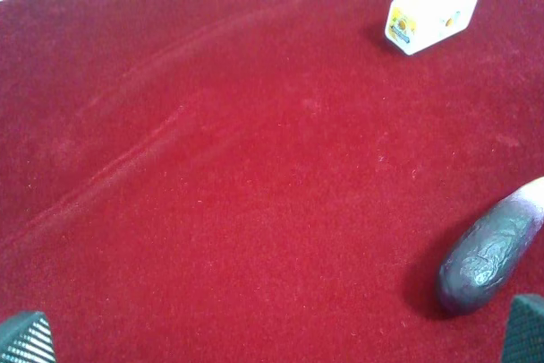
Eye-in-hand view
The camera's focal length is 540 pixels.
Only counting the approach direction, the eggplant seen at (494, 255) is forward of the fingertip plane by 8.9 in.
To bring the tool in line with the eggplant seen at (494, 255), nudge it right.
